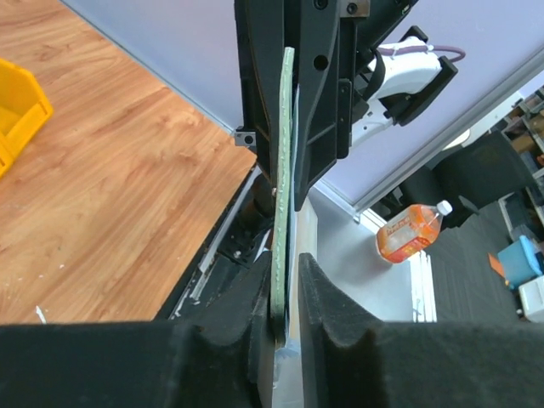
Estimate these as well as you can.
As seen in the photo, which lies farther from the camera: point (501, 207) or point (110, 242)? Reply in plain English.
Comparing how far point (501, 207) and point (110, 242) are from the camera, the farther is point (501, 207).
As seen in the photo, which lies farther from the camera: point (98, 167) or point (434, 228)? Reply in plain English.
Comparing how far point (98, 167) and point (434, 228) are from the camera, the farther is point (434, 228).
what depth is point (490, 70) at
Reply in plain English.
From the lens, point (490, 70) is about 71.3 centimeters away.
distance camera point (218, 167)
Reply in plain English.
In this image, the depth of point (218, 167) is roughly 77.3 centimeters.
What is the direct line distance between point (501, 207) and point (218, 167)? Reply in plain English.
Point (501, 207) and point (218, 167) sit about 506.4 centimeters from each other.
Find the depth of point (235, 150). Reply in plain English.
By my estimate, point (235, 150) is 84.1 centimeters from the camera.
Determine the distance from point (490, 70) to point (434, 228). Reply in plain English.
The distance separating point (490, 70) and point (434, 228) is roughly 35.4 centimeters.
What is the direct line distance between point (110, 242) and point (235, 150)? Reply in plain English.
Straight-line distance, point (110, 242) to point (235, 150): 38.1 centimeters.
